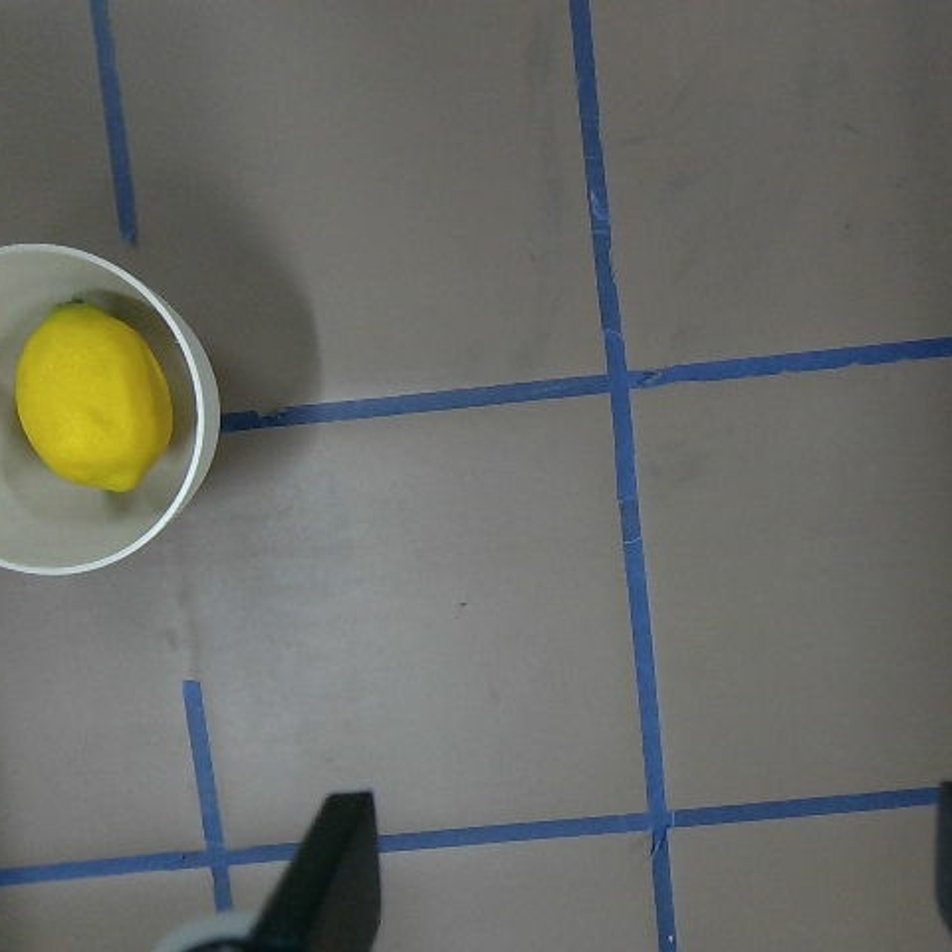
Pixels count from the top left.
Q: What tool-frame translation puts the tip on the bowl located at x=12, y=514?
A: 296 millimeters to the left; 6 millimeters up; 297 millimeters forward
